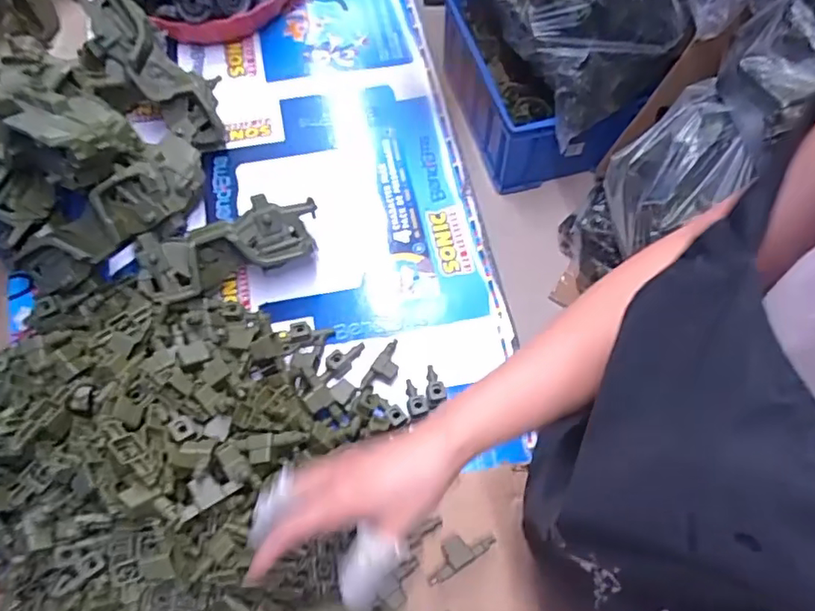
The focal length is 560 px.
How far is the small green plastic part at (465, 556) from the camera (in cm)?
49.9
